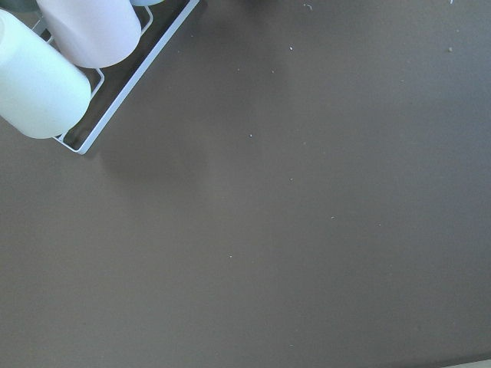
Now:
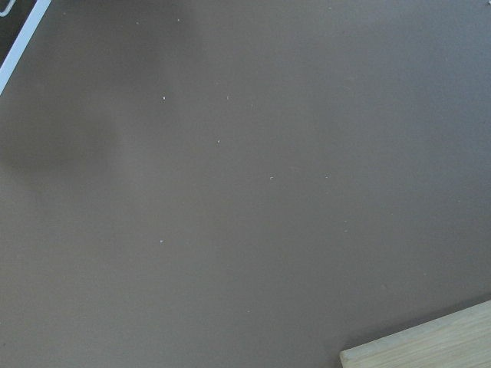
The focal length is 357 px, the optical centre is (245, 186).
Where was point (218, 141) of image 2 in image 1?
[291, 179]
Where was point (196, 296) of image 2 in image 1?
[253, 308]
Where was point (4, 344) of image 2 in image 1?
[84, 322]
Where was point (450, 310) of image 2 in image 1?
[473, 358]
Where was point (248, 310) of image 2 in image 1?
[295, 329]
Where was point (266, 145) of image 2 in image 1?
[331, 188]
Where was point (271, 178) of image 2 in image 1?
[331, 217]
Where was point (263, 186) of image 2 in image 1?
[324, 223]
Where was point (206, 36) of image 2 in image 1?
[294, 89]
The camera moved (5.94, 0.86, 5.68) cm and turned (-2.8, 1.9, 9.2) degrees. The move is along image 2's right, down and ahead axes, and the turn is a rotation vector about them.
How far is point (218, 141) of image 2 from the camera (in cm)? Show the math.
Match in image 1: (291, 179)
Lens distortion: small
Corrected for the turn = (291, 179) rotated by (2.8, -1.9, -9.2) degrees = (276, 155)
Parallax in x = 276 − 218 = 58 px
Pixels from centre = 276 − 245 = 31 px
Depth = (focal length × move right − pixels from centre × move ahead) ÷ parallax = (357 × 5.94 − 31 × 5.68) ÷ 58 = (2120.58 − 176.08) ÷ 58 = 1944.5 ÷ 58 = 33.5 cm
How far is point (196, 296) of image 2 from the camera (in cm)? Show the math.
Match in image 1: (253, 308)
Lens distortion: small
Corrected for the turn = (253, 308) rotated by (2.8, -1.9, -9.2) degrees = (259, 287)
Parallax in x = 259 − 196 = 63 px
Pixels from centre = 259 − 245 = 14 px
Depth = (focal length × move right − pixels from centre × move ahead) ÷ parallax = (357 × 5.94 − 14 × 5.68) ÷ 63 = (2120.58 − 79.52) ÷ 63 = 2041.06 ÷ 63 = 32.4 cm
